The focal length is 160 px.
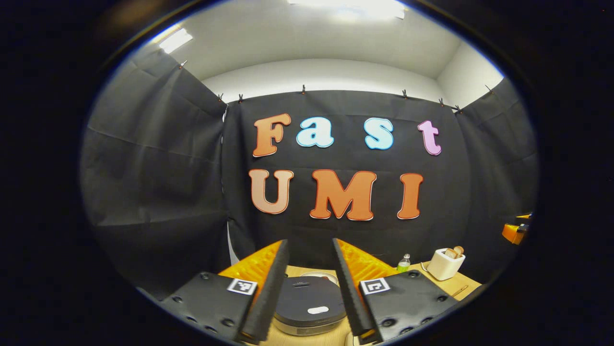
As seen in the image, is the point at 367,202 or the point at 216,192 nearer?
the point at 367,202

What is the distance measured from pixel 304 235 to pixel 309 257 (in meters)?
0.184

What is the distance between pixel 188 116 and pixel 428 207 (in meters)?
1.651

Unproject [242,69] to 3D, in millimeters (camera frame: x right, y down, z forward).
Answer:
(-749, -1384, 1247)

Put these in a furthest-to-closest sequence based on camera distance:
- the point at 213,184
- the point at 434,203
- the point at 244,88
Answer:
1. the point at 244,88
2. the point at 213,184
3. the point at 434,203

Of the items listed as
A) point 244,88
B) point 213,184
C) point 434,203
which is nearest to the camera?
point 434,203

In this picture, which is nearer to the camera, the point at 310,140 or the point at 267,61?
the point at 310,140

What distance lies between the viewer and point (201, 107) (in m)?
0.794

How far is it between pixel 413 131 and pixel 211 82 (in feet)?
7.058

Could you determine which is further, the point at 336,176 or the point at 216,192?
the point at 216,192

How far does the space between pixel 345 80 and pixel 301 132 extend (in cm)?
69.2

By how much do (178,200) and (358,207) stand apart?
1.026m

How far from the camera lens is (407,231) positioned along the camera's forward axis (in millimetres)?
742

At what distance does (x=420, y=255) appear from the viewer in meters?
0.680

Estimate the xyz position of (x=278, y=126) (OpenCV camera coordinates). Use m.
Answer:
(-0.200, -0.388, 1.019)

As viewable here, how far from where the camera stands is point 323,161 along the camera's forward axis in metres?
0.920

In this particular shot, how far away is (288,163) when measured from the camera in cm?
96.7

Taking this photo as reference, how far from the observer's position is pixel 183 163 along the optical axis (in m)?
0.678

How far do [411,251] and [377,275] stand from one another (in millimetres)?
1020

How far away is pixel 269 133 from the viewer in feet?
3.360

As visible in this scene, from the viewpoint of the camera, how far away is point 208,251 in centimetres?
74.6

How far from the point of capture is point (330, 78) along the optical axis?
1.052 m

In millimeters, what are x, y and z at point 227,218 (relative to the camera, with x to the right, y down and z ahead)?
(-619, 386, 1041)
